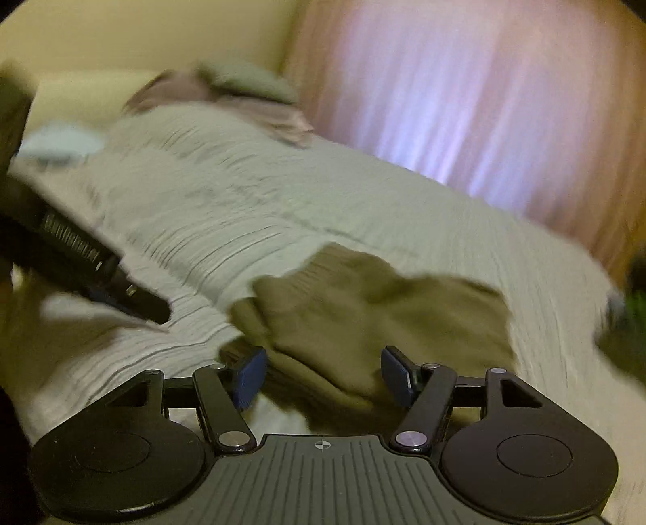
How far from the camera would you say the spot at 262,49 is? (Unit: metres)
1.58
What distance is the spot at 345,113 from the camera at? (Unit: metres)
1.77
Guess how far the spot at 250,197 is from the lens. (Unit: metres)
0.47
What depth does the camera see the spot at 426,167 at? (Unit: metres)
1.71
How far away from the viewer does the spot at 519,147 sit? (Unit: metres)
1.38
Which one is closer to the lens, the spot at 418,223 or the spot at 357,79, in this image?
spot at 418,223
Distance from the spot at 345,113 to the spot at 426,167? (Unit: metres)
0.64
